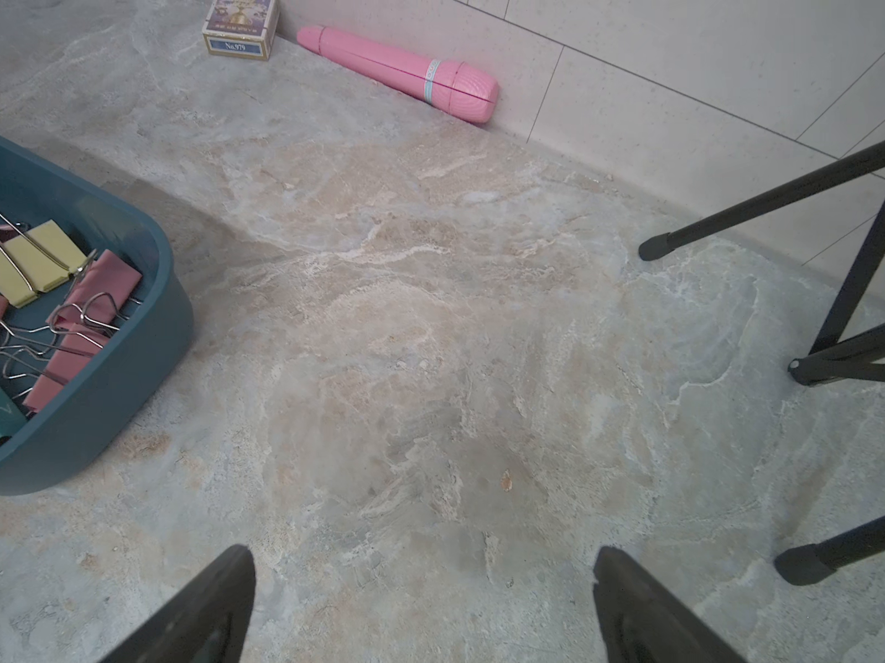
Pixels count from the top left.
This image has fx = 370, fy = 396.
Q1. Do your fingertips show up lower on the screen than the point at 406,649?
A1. no

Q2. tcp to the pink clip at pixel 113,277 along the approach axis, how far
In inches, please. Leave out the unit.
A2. 7.1

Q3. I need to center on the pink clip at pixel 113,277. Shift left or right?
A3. left

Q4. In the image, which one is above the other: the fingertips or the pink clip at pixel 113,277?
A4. the pink clip at pixel 113,277

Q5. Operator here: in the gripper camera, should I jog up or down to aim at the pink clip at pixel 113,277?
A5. up

